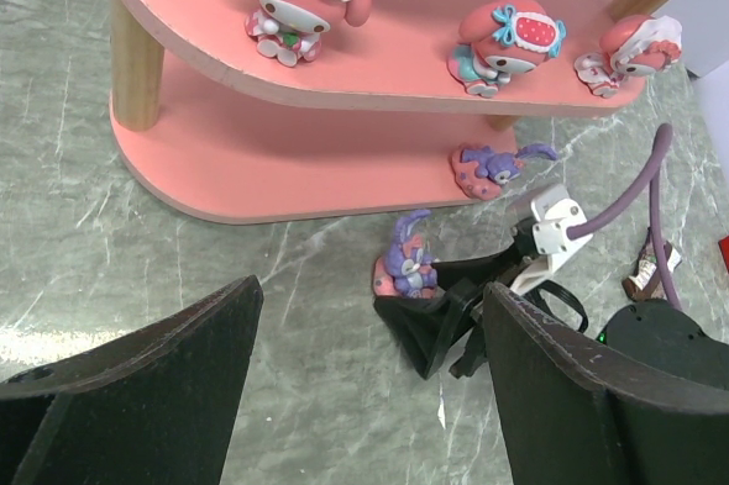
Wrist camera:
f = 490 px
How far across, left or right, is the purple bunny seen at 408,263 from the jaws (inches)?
Right by 0.8 inches.
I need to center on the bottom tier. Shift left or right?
Left.
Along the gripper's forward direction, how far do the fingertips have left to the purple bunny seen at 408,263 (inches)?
6.2 inches.
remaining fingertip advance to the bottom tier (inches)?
8.0 inches.
